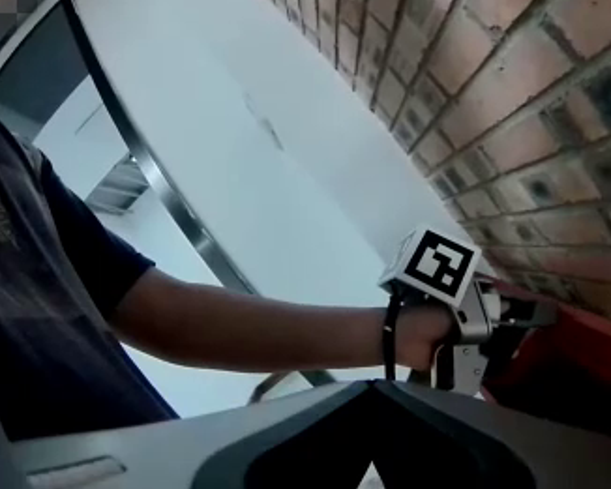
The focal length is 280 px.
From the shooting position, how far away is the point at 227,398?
3.262 meters

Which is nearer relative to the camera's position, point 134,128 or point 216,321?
point 216,321

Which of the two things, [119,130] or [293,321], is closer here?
[293,321]

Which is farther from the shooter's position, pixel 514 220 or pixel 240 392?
pixel 240 392

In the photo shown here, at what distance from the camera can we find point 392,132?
53.4cm

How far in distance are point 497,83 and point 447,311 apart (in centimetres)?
23.4

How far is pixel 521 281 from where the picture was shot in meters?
0.435

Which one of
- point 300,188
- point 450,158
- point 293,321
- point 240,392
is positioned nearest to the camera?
point 293,321

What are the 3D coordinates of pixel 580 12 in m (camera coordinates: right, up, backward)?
(0.172, 0.162, -0.099)

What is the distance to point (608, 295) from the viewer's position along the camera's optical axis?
0.751 ft

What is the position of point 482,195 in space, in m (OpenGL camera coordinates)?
(0.274, 0.078, -0.383)

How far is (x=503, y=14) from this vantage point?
15.7cm

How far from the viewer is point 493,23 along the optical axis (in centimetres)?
17.2

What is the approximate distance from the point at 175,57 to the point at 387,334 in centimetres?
98.7

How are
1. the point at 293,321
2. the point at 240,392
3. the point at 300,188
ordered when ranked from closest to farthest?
1. the point at 293,321
2. the point at 300,188
3. the point at 240,392

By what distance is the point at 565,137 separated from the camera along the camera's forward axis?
0.179m

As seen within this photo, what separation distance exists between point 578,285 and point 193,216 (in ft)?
2.862

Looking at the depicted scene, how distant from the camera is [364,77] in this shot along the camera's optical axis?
47.0cm

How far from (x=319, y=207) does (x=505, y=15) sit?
0.608 m

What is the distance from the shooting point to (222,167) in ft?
2.574

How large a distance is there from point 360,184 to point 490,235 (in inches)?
11.63

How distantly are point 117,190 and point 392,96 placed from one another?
14.044 ft

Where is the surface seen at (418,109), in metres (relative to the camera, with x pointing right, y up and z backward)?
(0.167, 0.211, -0.386)
